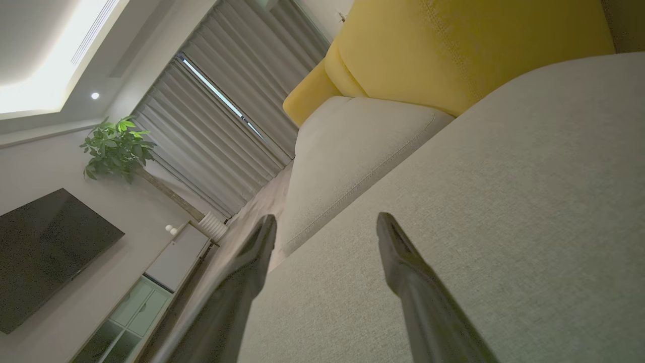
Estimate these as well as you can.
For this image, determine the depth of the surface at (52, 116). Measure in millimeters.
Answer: approx. 2638 mm
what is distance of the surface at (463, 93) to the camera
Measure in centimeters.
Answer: approx. 51.8 cm
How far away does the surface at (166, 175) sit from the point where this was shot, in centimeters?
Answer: approx. 368.1 cm
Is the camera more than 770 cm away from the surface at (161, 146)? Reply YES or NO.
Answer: NO
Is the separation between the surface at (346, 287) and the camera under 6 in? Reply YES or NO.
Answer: NO
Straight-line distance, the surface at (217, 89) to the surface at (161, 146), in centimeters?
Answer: approx. 120.0 cm
